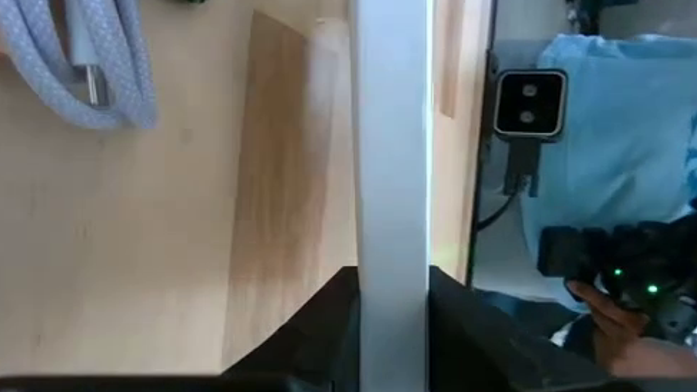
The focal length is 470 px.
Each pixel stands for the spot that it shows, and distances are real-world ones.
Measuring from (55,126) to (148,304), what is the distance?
0.046 metres

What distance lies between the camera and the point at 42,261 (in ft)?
0.300

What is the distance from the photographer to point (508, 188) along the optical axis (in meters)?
0.331

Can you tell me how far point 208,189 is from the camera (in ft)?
0.413

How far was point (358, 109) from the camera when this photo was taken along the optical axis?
0.282ft

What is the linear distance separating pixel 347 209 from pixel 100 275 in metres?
0.101

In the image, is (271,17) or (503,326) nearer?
(503,326)

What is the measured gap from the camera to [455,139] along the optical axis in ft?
0.945

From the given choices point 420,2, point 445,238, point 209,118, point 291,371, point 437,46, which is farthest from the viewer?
point 445,238

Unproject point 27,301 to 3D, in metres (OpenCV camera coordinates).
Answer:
(-0.063, 0.021, 0.090)

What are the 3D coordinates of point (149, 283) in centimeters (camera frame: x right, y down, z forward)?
(-4.8, 2.1, 11.2)

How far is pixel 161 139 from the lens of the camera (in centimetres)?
11.2

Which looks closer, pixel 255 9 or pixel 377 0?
pixel 377 0

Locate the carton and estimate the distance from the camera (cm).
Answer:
(390, 173), 8.6 cm

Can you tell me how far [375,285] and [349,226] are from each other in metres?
0.102

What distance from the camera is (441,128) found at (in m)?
0.268

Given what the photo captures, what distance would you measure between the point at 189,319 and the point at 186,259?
0.054 ft

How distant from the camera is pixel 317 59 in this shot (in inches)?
6.39
